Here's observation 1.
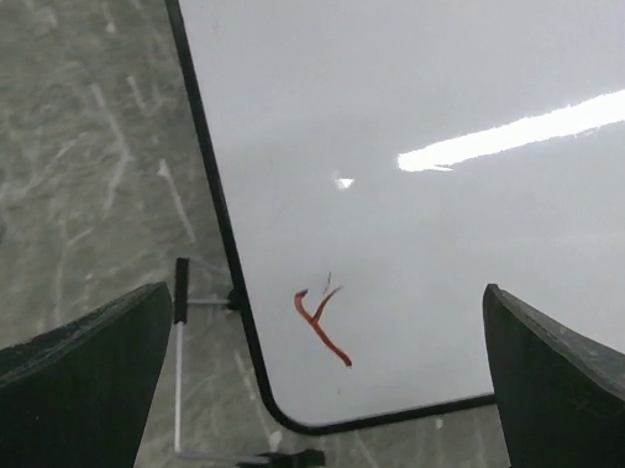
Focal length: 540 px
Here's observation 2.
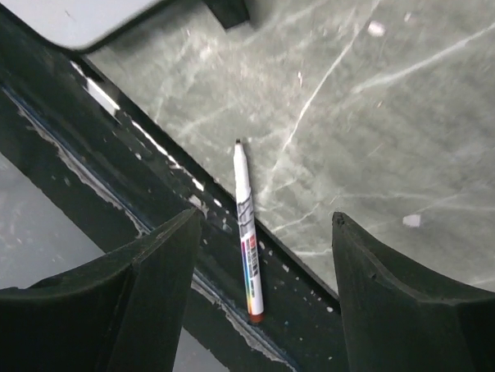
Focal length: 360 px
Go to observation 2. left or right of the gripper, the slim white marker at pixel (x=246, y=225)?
left

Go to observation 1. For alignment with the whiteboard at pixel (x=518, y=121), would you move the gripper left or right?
right

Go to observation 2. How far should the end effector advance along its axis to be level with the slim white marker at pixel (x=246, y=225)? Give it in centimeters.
4.3 centimetres

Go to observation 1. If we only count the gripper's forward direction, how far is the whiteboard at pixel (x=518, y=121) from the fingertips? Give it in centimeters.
10.9 centimetres

